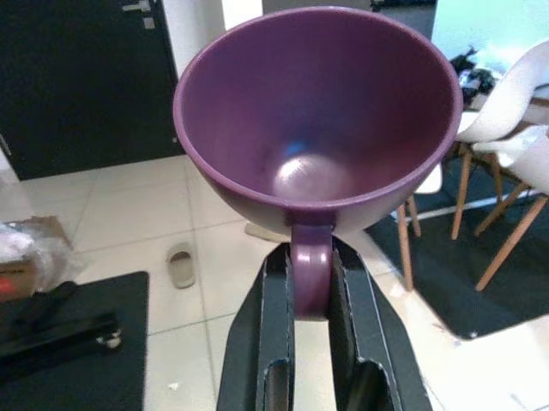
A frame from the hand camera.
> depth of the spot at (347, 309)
around 0.074 m
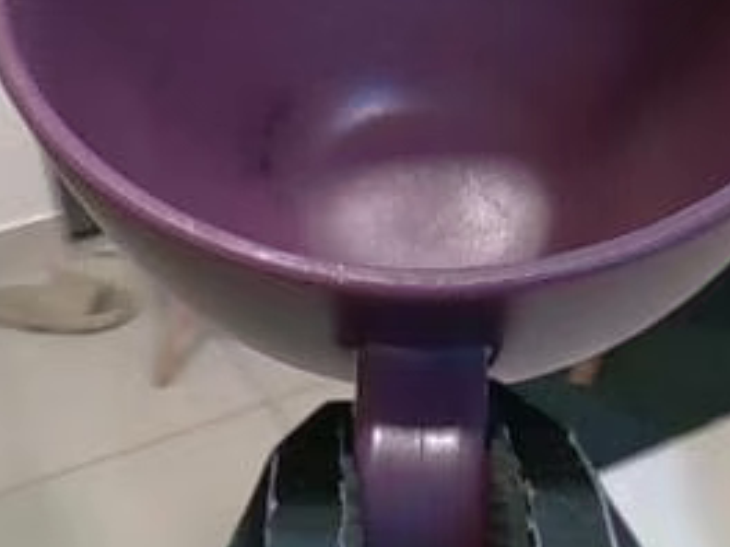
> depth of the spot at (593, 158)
around 0.147 m
